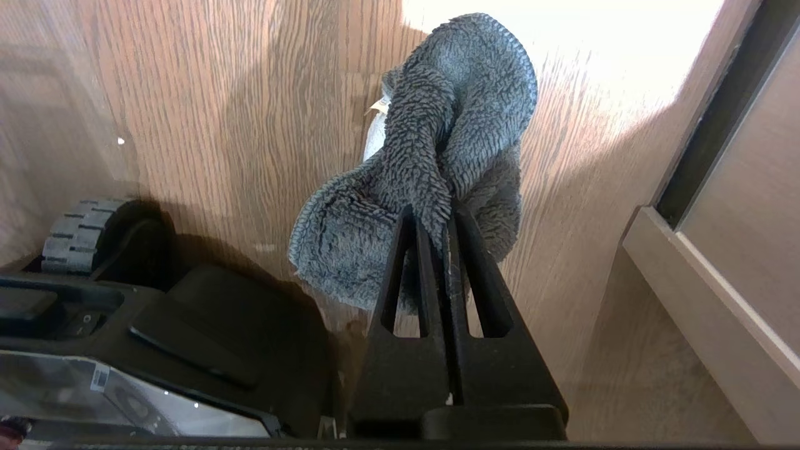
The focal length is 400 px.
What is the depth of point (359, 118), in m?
0.439
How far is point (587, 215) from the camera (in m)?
0.506
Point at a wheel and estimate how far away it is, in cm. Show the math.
Location: (87, 232)
Opposite edges: (75, 207), (111, 254)
Size in pixels = √((111 − 75)² + (254 − 207)²) = 59 px
True size ≈ 6.2 cm
Depth = focal length × true size / size in pixels = 400 × 6.2 / 59 = 42.0 cm
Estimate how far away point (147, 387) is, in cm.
31.1
